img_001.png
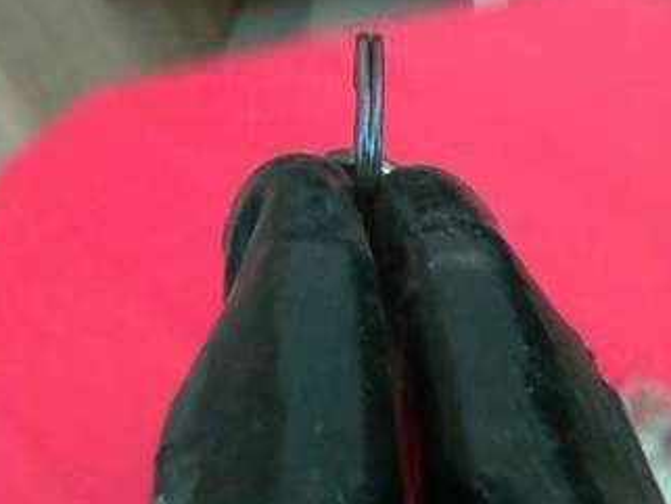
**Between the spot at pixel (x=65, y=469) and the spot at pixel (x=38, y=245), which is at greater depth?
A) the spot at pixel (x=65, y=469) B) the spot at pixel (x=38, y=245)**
B

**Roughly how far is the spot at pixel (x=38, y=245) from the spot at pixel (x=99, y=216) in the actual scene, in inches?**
0.8 inches.

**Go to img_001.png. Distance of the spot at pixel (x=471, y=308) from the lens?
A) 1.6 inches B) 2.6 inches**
B

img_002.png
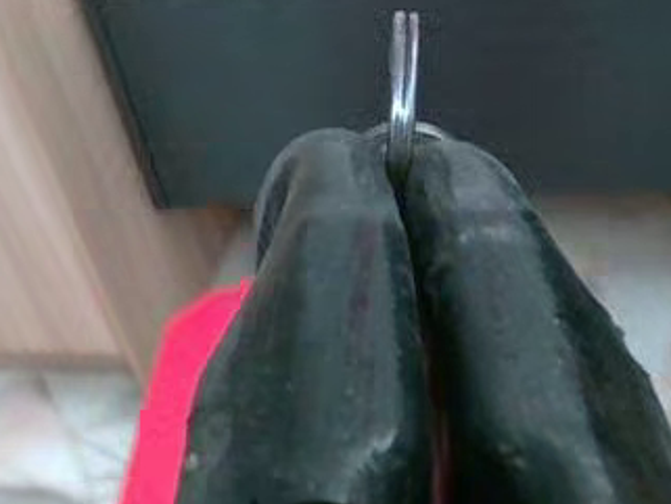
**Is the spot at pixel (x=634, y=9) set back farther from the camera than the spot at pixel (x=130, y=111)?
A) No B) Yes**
A

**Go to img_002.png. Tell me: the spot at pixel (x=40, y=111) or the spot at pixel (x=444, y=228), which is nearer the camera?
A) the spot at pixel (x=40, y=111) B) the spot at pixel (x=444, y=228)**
B

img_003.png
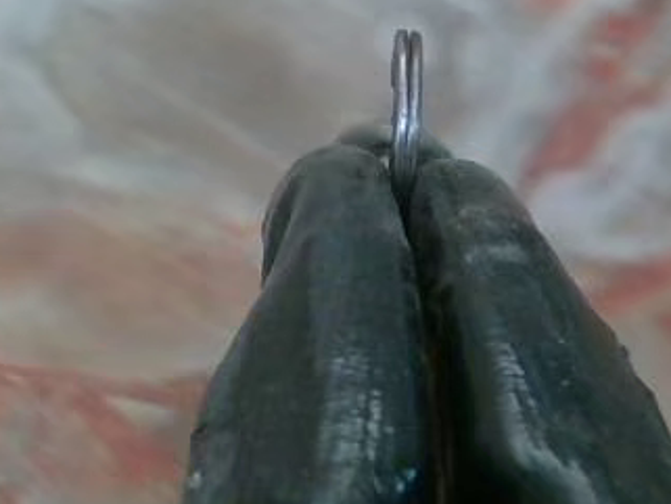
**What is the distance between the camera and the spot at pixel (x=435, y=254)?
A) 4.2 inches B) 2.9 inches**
B

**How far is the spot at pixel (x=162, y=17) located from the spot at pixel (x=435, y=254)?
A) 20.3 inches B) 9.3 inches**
B

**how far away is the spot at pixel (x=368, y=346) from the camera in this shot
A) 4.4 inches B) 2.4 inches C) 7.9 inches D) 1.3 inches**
B

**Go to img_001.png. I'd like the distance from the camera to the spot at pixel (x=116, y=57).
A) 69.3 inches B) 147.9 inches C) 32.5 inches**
C

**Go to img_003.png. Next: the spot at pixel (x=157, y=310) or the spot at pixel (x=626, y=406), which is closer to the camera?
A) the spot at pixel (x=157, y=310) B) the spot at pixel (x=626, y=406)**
B

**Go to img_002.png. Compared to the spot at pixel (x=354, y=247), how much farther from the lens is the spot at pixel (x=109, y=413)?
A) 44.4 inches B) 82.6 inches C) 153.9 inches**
A

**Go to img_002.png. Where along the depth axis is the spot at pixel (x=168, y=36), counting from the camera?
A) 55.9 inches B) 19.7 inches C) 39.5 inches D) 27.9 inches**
C

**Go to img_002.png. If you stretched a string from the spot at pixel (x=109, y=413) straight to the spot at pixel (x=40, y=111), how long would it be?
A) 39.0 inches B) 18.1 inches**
B

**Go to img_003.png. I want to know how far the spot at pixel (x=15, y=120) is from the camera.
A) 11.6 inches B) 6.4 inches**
A

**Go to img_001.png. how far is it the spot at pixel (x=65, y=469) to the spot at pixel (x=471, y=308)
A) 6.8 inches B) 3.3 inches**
A

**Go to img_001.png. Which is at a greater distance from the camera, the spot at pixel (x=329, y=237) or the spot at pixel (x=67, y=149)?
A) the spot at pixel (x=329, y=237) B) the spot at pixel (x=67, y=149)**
B

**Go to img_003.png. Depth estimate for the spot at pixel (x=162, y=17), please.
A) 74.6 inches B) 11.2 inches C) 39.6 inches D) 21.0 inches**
B

